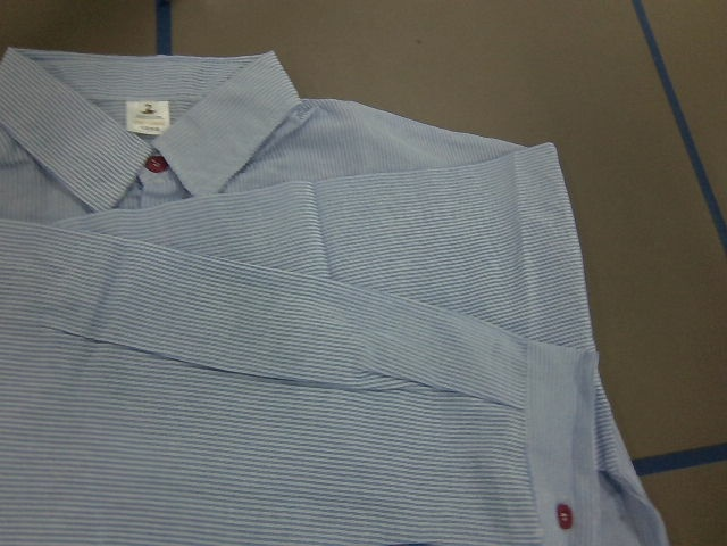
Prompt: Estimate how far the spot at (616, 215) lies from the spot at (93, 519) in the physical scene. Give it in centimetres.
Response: about 37.4 cm

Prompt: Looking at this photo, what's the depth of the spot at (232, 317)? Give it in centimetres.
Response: about 30.3 cm

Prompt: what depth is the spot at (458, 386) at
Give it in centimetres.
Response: about 31.5 cm

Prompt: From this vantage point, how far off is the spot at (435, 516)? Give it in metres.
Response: about 0.284 m

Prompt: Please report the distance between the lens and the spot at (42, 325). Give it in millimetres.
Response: about 284 mm

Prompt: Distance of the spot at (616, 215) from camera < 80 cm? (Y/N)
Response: Y

